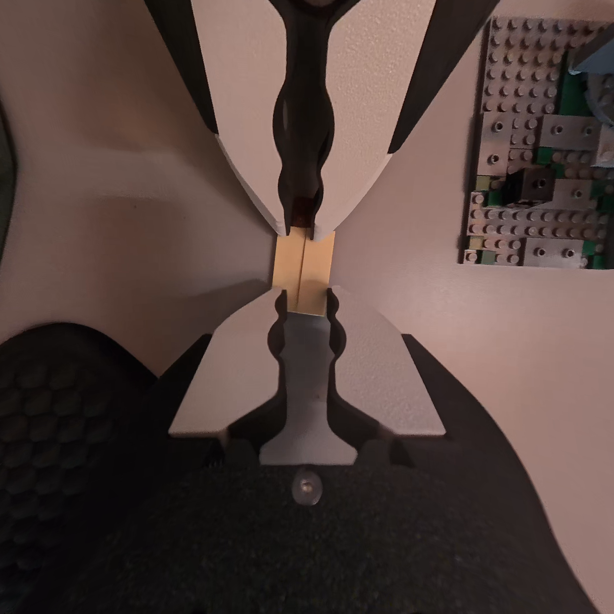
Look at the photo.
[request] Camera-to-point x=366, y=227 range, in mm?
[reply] 151 millimeters or so.
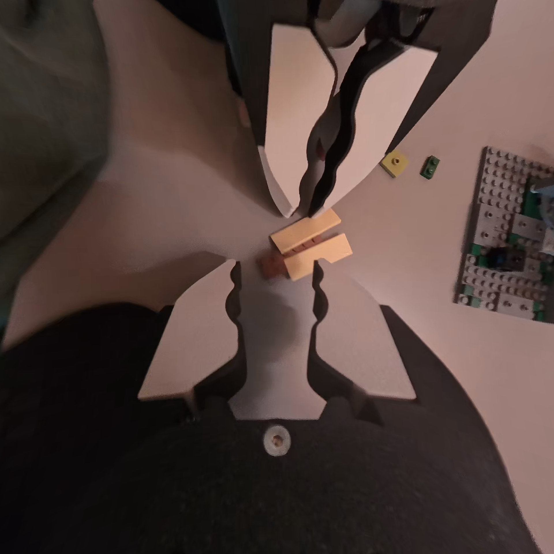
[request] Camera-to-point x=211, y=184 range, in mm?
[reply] 158 millimeters or so.
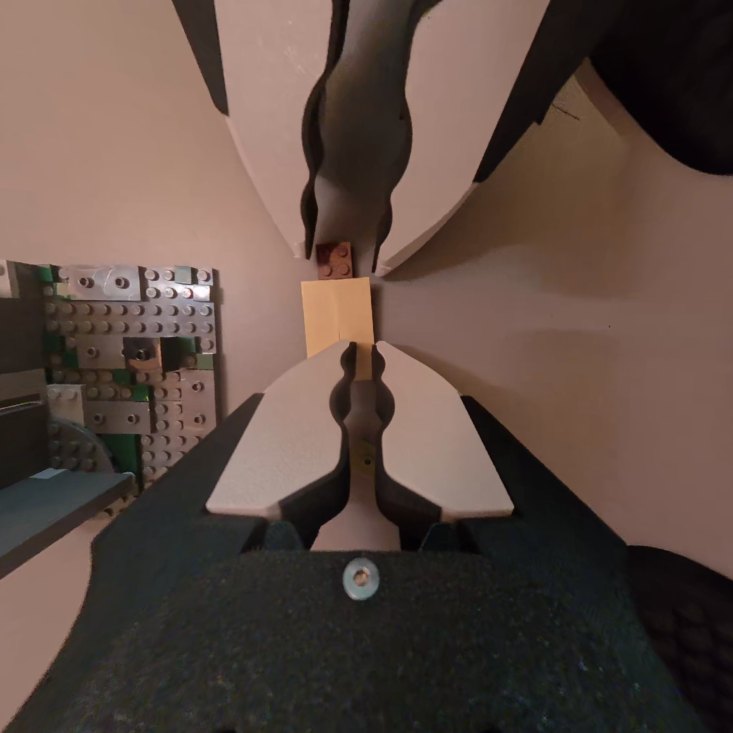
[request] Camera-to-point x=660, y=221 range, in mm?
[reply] 144 millimeters or so.
